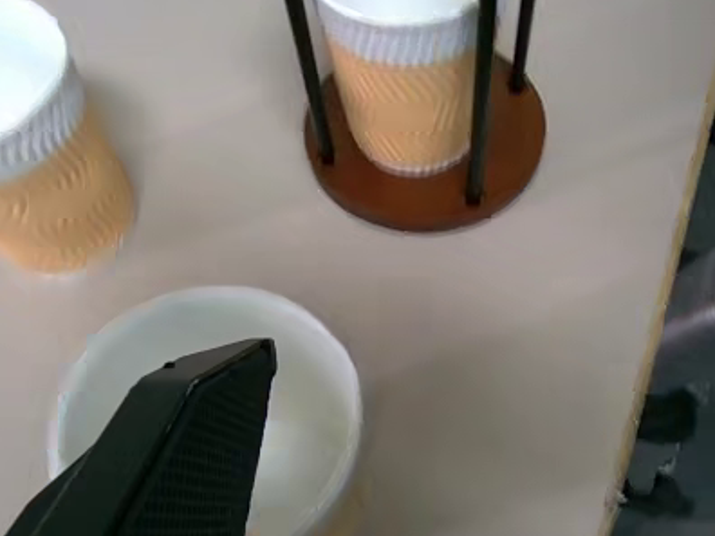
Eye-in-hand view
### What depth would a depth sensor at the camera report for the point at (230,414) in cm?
approx. 8.8 centimetres

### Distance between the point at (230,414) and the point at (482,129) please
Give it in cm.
approx. 19.0 centimetres

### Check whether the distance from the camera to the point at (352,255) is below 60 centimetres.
yes

